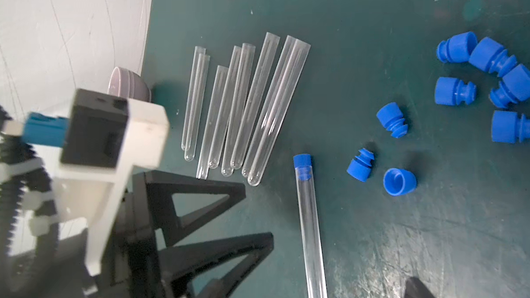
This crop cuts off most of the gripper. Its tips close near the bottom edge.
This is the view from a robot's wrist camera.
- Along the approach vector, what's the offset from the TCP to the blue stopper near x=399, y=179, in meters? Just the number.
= 0.101
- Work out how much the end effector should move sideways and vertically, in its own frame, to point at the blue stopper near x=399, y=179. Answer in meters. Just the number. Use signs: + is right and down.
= 0.060, 0.029
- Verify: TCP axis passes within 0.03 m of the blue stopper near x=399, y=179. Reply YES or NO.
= NO
